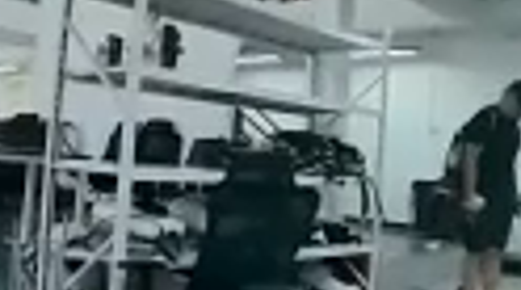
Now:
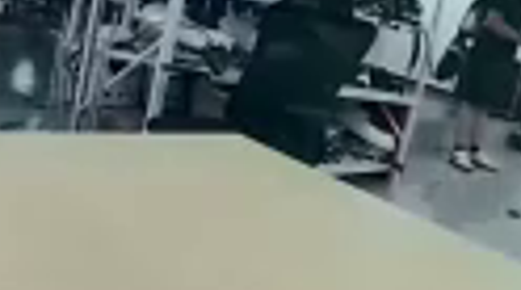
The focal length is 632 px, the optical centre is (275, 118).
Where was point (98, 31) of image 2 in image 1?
[51, 231]
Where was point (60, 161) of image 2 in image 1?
out of view
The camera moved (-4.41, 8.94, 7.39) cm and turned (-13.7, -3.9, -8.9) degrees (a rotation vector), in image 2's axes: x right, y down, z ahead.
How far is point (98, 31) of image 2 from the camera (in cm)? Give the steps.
Match in image 1: (51, 231)
Lens distortion: too large to triangulate
Depth by eye ~ 274.8 cm
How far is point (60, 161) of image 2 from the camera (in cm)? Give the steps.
Match in image 1: out of view, so can't triangulate
Depth by eye ~ 76.4 cm
